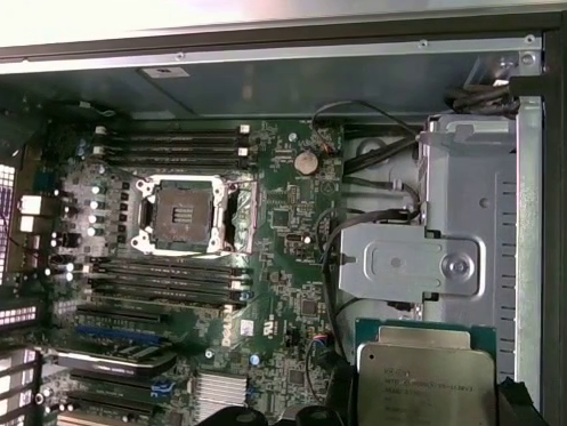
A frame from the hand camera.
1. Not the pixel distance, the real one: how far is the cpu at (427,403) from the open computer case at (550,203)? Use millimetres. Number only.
128
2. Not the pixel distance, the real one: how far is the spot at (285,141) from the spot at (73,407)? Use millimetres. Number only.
306
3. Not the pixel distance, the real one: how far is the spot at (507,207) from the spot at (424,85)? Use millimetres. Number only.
91
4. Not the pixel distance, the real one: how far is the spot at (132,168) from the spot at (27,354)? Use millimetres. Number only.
199
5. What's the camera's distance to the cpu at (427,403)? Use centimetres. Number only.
13.0
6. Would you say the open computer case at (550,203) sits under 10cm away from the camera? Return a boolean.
false
